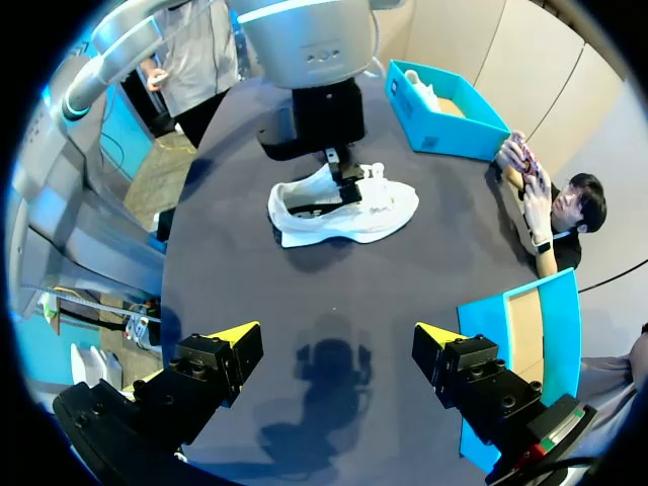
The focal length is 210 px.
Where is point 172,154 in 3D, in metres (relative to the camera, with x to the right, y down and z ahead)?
(-1.686, -0.966, 1.524)

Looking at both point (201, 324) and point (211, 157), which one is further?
point (211, 157)

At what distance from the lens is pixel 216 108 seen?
0.672 meters

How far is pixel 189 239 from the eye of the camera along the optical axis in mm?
409

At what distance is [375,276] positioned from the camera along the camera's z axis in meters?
0.392

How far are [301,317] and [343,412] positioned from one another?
198 mm

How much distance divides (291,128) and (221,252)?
0.314 meters

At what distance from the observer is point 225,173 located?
47.6 cm

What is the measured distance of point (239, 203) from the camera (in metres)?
0.443

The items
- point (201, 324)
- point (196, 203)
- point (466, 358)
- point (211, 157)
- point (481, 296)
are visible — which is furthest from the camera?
point (211, 157)

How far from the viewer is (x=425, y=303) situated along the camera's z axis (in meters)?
0.376

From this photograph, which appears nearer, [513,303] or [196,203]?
[513,303]

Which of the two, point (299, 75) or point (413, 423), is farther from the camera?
point (413, 423)

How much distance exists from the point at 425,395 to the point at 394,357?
0.358 feet

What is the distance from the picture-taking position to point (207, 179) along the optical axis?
46.9cm

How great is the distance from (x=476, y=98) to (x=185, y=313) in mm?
1052

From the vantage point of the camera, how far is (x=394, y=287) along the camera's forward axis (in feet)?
1.266

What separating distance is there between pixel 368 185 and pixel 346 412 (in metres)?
0.403

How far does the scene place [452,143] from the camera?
0.470 meters

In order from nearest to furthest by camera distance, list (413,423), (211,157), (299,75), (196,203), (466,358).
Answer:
1. (466,358)
2. (299,75)
3. (413,423)
4. (196,203)
5. (211,157)

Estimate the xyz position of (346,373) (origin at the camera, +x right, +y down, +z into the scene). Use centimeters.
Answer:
(1.5, 21.8, 33.0)

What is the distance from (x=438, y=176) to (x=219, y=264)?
55.8 centimetres

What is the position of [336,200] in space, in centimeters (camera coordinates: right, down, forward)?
(-0.3, -9.2, 40.2)
